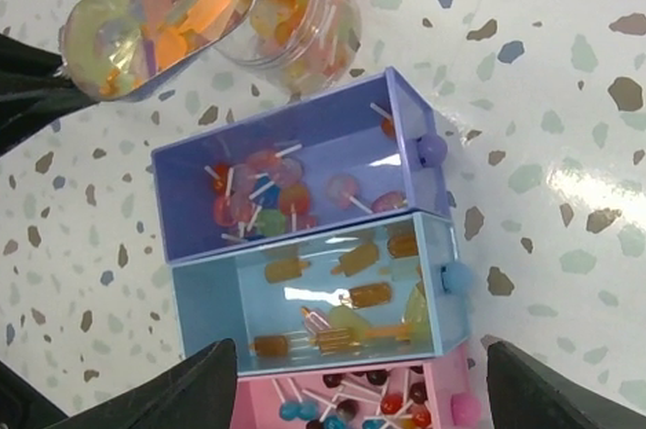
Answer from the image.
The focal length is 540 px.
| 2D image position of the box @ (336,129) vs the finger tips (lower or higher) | higher |
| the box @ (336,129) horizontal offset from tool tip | left 1.7 cm |
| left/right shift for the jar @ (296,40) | left 3.9 cm |
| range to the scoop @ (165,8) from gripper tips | 23.2 cm |
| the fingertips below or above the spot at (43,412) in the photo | above |
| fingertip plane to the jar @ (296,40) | 23.5 cm |
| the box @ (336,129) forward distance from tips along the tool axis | 22.1 cm |
